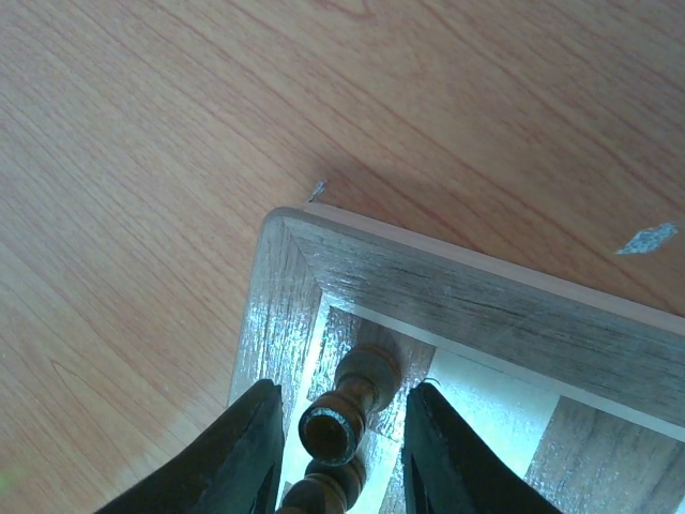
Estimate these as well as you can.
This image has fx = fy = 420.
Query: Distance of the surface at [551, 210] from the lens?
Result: Along the camera's viewing axis, the surface at [551, 210] is 11.3 centimeters out.
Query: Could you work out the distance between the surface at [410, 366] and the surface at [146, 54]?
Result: The estimated distance from the surface at [146, 54] to the surface at [410, 366] is 14.2 centimeters.
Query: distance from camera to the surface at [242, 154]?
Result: The distance from the camera to the surface at [242, 154] is 14.4 centimeters.
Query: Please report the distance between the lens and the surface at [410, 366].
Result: The depth of the surface at [410, 366] is 10.9 centimeters.
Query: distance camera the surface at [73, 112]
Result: From the viewpoint of this photo, the surface at [73, 112] is 16.8 centimeters away.
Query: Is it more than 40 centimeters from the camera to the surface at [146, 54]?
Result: no
